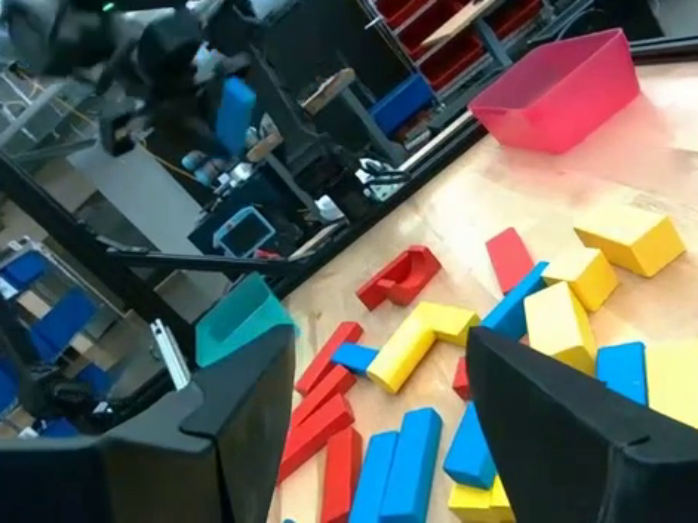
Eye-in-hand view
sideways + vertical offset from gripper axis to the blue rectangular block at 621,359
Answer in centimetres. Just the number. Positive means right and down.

[13.8, 8.2]

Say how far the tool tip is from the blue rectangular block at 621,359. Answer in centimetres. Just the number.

20.1

